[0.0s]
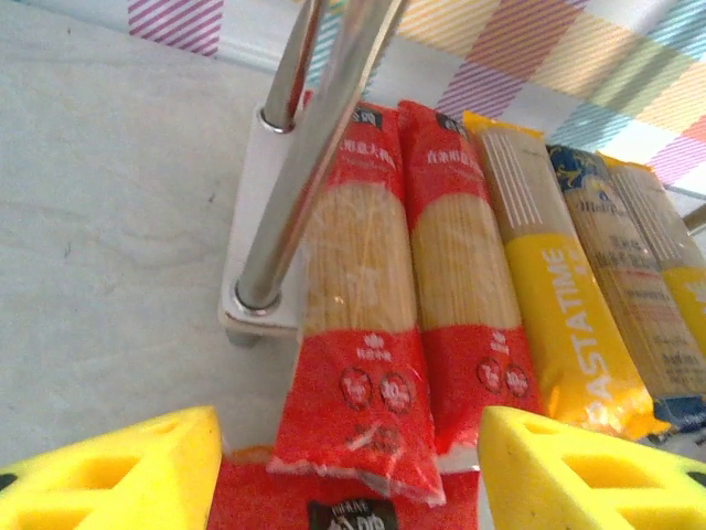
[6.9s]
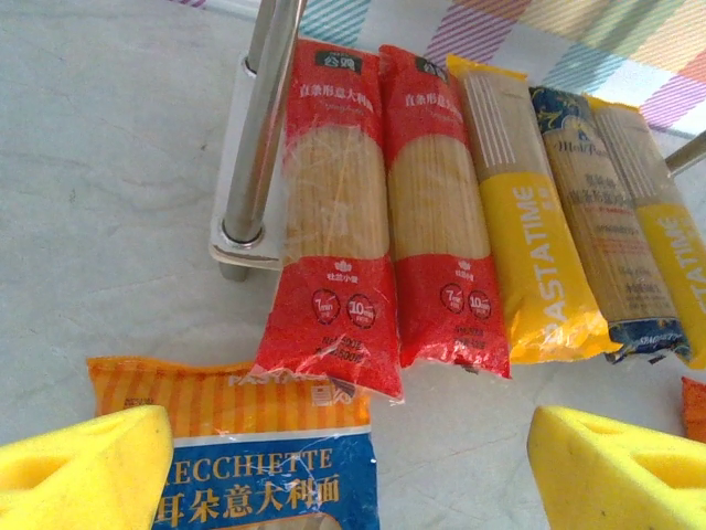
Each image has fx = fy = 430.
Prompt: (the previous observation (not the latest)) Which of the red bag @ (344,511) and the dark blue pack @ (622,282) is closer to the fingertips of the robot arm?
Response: The red bag.

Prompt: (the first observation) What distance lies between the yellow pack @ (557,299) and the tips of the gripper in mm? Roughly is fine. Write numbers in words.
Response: Two hundred sixty-three millimetres.

